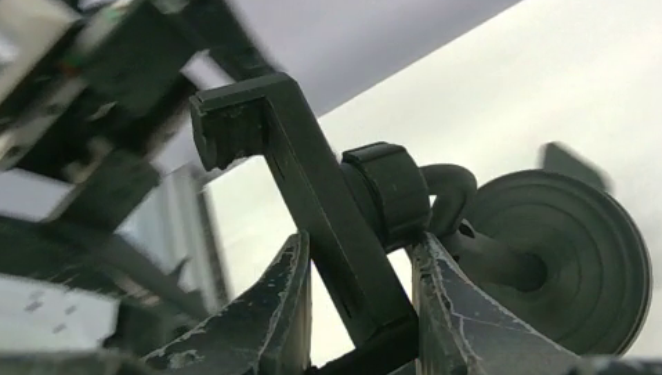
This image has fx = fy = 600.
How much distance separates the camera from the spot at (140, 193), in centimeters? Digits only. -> 29.4
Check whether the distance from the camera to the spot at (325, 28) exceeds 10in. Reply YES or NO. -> YES
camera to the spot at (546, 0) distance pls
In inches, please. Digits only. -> 28.9
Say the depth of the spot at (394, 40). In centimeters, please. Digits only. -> 81.4
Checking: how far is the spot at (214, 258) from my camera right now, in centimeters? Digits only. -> 74.2
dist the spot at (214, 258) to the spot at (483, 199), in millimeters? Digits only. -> 477
